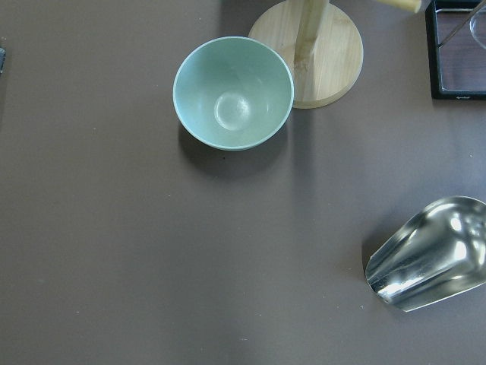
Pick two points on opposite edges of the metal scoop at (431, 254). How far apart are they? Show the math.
True span ≈ 9.4 cm
Edges: (416, 214), (447, 298)
Apparent span = sqrt((447 - 416)^2 + (298 - 214)^2) = 90 px
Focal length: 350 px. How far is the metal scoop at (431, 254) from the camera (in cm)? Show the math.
Distance from the camera = focal length * true span / apparent span = 350 * 9.4 / 90 = 36.6 cm
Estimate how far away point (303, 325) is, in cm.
39.6
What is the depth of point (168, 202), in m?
0.426
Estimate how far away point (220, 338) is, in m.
0.395
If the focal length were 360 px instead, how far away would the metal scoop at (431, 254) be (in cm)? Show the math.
Distance from the camera = focal length * true span / apparent span = 360 * 9.4 / 90 = 37.6 cm
